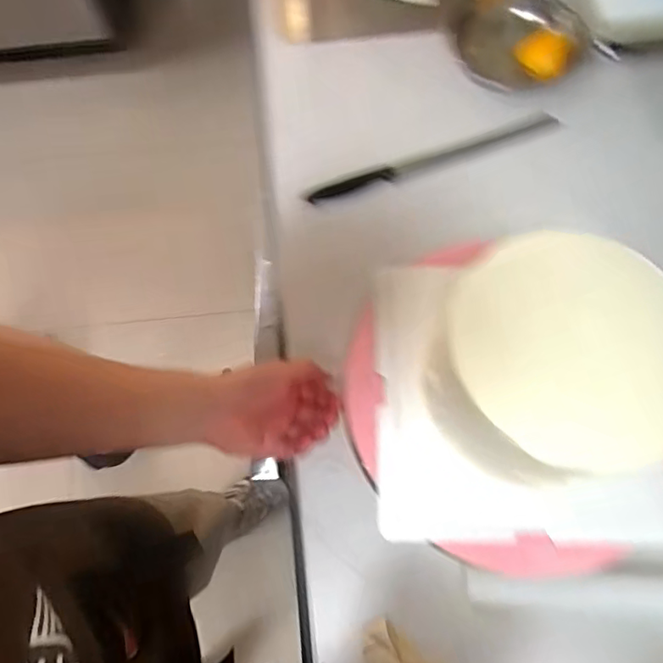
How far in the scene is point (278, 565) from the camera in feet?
4.39

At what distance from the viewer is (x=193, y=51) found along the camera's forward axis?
180.5cm

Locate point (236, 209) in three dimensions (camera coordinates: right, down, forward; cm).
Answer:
(-27.1, -34.6, 151.5)

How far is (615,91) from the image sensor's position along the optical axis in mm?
724

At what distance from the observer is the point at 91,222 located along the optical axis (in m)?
1.64

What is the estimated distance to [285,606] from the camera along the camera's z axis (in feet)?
4.23

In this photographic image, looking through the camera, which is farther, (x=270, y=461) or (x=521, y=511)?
(x=270, y=461)

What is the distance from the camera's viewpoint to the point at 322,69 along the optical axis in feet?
2.48

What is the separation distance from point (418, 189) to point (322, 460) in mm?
367

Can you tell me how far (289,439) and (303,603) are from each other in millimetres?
173

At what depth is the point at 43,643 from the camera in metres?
0.30

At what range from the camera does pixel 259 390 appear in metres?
0.47

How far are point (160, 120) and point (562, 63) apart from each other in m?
1.29

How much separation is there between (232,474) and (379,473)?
2.984 feet

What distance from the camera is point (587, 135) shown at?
708 mm

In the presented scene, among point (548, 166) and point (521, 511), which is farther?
point (548, 166)

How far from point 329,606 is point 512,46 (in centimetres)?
77.1

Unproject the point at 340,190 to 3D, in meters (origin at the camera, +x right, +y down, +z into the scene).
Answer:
(0.012, -0.185, 0.697)

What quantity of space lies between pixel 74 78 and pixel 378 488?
188.1 cm

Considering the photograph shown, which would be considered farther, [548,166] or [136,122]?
[136,122]

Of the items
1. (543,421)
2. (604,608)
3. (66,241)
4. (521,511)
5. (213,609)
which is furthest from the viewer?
(66,241)

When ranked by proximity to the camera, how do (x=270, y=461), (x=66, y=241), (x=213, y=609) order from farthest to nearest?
1. (x=66, y=241)
2. (x=213, y=609)
3. (x=270, y=461)

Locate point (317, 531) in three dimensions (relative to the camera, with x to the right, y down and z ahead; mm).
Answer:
(-15, 210, 560)
